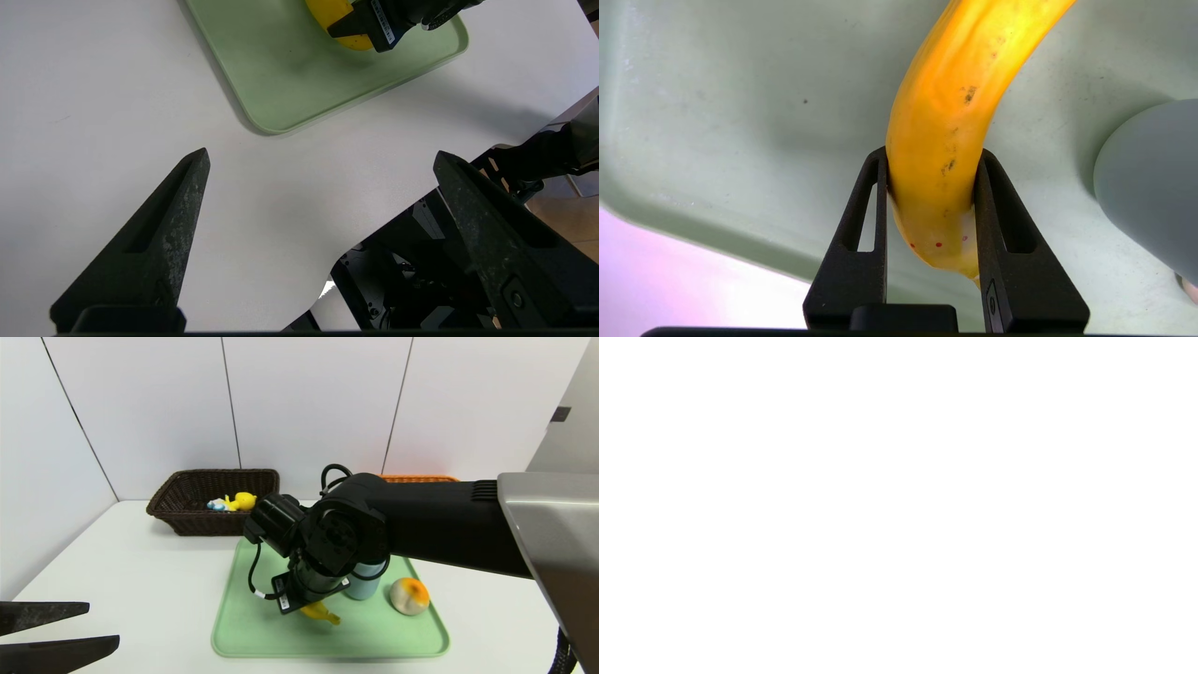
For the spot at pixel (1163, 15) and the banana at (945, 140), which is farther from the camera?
The spot at pixel (1163, 15).

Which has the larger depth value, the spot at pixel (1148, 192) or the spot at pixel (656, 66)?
The spot at pixel (656, 66).

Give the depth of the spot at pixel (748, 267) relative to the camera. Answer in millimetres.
170 mm.

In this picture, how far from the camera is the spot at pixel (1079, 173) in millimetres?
153 mm.

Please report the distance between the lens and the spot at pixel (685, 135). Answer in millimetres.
144 mm.

